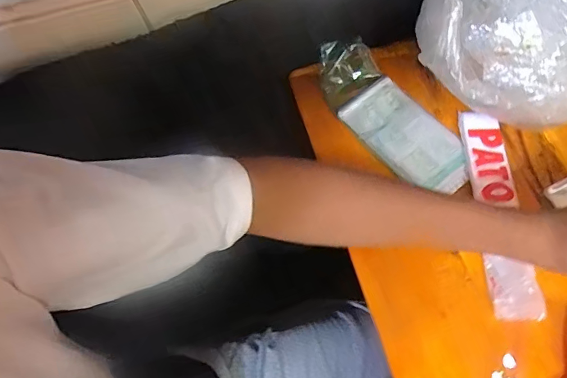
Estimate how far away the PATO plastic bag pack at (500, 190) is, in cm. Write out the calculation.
Edges: (470, 112), (522, 321)
Actual span ≈ 18.6 cm
Apparent span = sqrt((522 - 470)^2 + (321 - 112)^2) = 215 px
Focal length ≈ 450 px
Distance from the camera = focal length * actual span / apparent span = 450 * 18.6 / 215 = 38.9 cm
